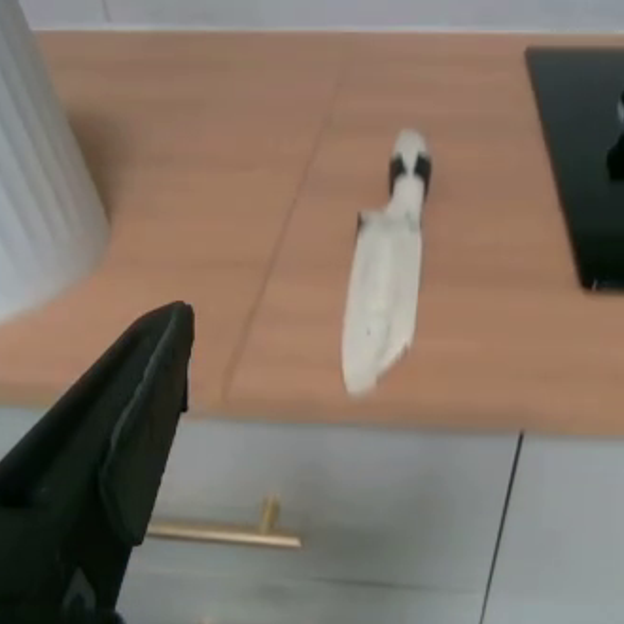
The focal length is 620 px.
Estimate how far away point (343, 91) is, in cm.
60.8
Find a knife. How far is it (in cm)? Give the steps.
Location: (388, 256)
Endpoints: (354, 259), (420, 266)
Span in the image = √((420 - 354)² + (266 - 259)²) = 66 px
Actual span ≈ 4.1 cm
Distance from the camera = focal length × actual span / span in the image = 620 × 4.1 / 66 = 38.5 cm
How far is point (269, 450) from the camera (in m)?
0.380
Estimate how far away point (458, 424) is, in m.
0.325
